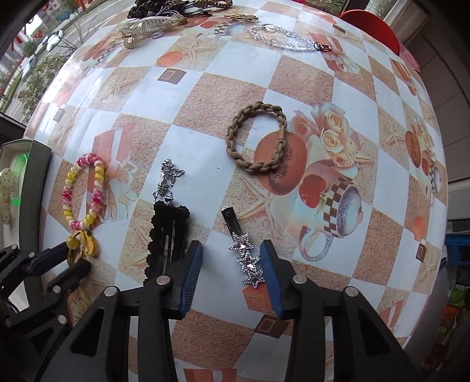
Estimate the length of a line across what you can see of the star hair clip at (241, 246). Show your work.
Actual span ≈ 1.4 cm
Edge pixels: (232, 250), (251, 243)
Apparent span = √((251 - 232)² + (250 - 243)²) = 20 px
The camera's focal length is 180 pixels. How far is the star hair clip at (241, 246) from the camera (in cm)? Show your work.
Depth = focal length × actual span / apparent span = 180 × 1.4 / 20 = 12.6 cm
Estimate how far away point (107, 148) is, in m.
0.137
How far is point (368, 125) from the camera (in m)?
0.138
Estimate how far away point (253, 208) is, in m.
0.130
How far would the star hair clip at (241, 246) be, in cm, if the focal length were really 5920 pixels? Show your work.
Depth = focal length × actual span / apparent span = 5920 × 1.4 / 20 = 414.4 cm
